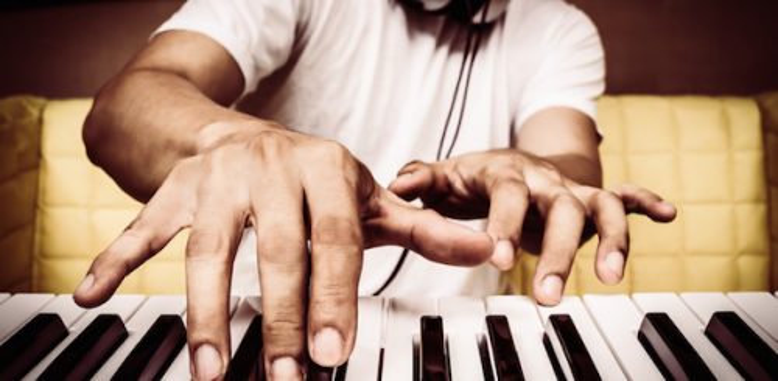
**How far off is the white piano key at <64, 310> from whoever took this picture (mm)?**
505 millimetres

